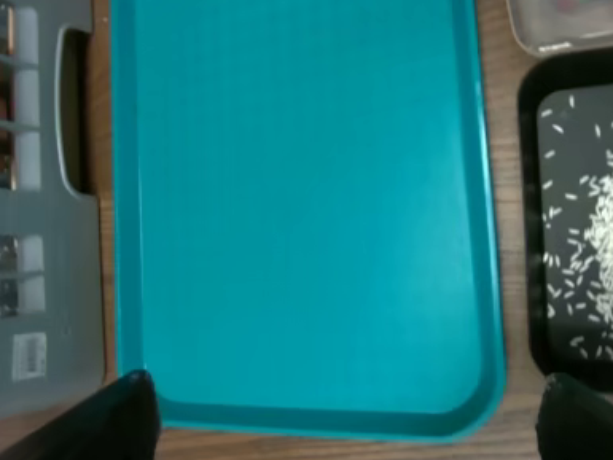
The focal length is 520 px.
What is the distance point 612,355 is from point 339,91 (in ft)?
0.815

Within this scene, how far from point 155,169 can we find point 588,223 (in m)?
0.333

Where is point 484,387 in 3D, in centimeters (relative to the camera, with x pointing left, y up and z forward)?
(-11.2, -9.9, 31.9)

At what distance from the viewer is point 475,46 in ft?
1.056

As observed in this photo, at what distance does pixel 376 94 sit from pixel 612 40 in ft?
0.496

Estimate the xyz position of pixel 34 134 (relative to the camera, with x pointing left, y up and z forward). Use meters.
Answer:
(0.217, 0.077, 0.426)

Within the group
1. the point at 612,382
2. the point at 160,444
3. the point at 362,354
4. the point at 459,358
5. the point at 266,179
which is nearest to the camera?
the point at 612,382

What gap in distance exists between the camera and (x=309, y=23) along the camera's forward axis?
0.387 m

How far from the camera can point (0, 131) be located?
0.407 metres

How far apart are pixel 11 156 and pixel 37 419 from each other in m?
0.241

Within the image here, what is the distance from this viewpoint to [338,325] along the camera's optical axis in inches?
14.49

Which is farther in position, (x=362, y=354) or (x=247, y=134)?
(x=247, y=134)

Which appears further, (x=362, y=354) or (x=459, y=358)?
(x=362, y=354)

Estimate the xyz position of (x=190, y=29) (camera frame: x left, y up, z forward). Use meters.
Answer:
(0.097, 0.169, 0.435)

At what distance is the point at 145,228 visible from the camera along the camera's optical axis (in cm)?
44.5

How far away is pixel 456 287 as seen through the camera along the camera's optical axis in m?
0.333

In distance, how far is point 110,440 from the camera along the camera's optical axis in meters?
0.081

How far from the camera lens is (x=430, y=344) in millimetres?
340

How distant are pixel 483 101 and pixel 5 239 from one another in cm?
35.4

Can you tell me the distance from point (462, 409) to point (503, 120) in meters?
0.189

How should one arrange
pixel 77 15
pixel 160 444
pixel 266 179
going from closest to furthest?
pixel 266 179 → pixel 160 444 → pixel 77 15

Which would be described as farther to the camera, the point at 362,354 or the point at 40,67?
the point at 40,67

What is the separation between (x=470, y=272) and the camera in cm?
33.0
